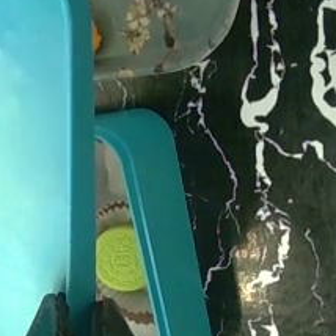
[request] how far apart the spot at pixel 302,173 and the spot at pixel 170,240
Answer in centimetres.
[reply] 8.3 centimetres
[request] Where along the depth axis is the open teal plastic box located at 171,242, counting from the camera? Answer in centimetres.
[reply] 36.2 centimetres
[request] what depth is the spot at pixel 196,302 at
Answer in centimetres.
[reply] 38.7 centimetres
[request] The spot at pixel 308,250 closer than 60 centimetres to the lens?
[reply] yes
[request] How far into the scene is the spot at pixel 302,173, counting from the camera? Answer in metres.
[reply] 0.348 metres
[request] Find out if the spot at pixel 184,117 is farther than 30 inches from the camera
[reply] no
